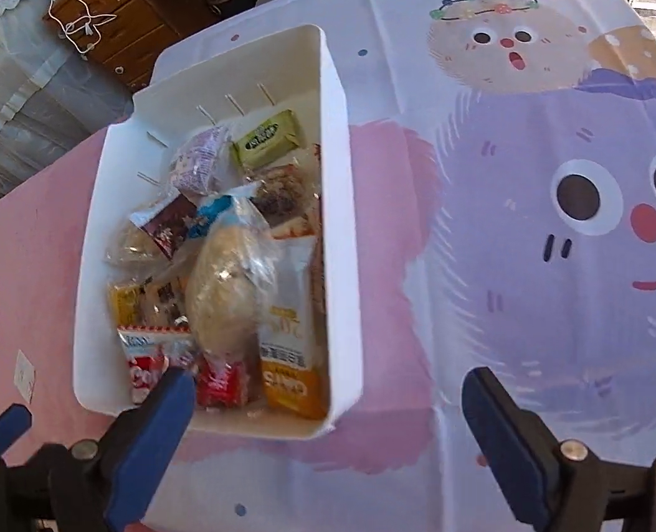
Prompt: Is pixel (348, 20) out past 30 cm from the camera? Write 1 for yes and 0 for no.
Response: 1

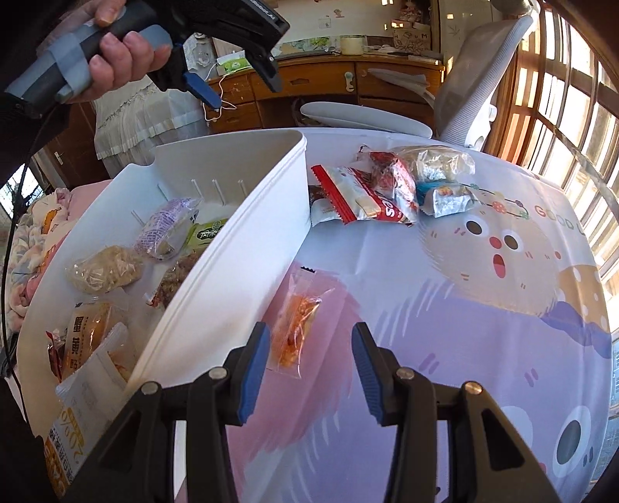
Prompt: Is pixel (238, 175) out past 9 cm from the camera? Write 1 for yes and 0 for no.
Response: 1

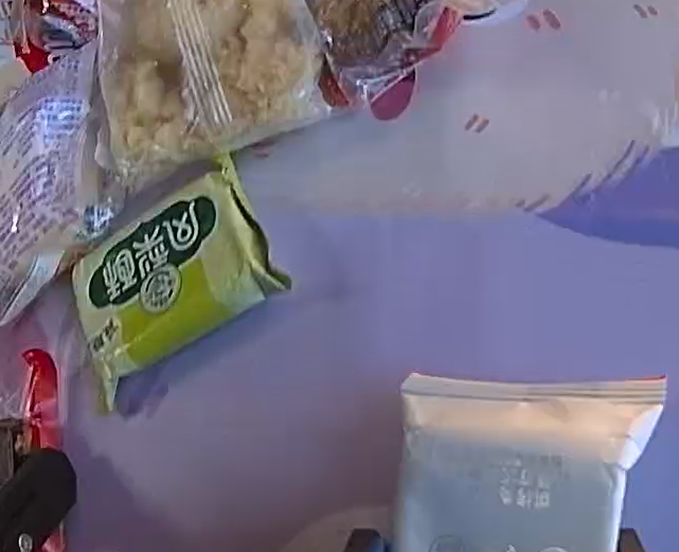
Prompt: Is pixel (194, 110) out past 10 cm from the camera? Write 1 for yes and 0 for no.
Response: 1

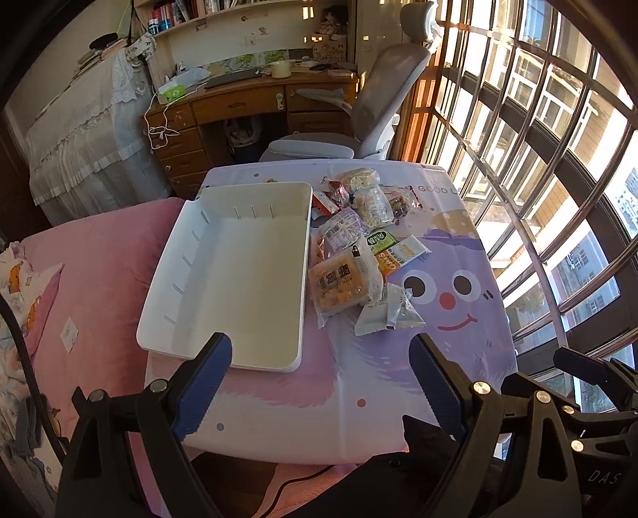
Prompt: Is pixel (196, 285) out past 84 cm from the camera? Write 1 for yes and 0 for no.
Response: 0

